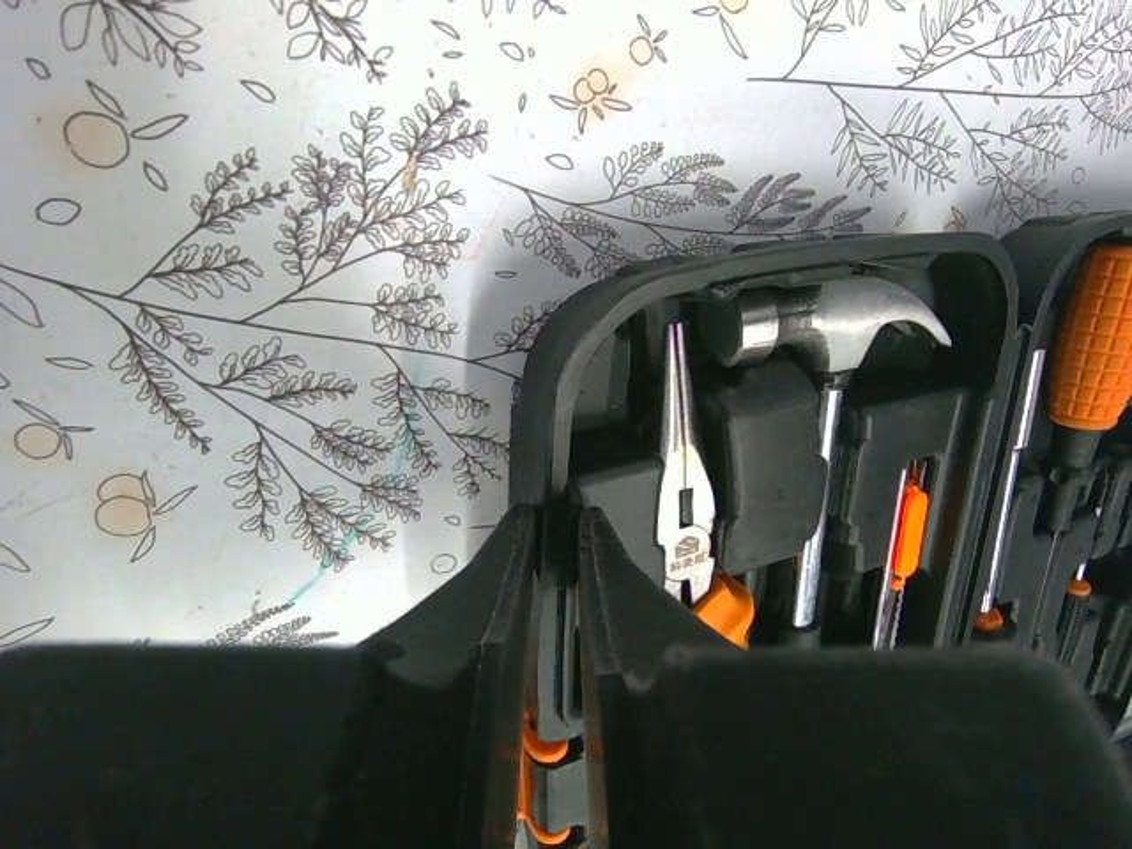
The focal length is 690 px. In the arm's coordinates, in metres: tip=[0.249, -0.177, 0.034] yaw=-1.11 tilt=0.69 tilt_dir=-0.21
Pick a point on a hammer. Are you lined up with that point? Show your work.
Hammer: at (832, 326)
Where the gripper would land, going straight down: (553, 519)
Error right in the image ≈ 0.075 m
Error up in the image ≈ 0.036 m
Image right, in the arm's axes = (cos(yaw), sin(yaw)) = (cos(-1.11), sin(-1.11)) = (0.445, -0.896)
Image up, in the arm's axes = (-sin(yaw), cos(yaw)) = (0.896, 0.445)
Move = error right × image right + error up × image up = 0.075 × (0.445, -0.896) + 0.036 × (0.896, 0.445) = (0.066, -0.051) m
Goal = tip + move = (0.249, -0.177) + (0.066, -0.051) = (0.315, -0.228) m
Distance to move = √(0.066² + (-0.051)²) = 0.083 m
Lined up (within 0.02 m)? 0.083 ≥ 0.02, so no
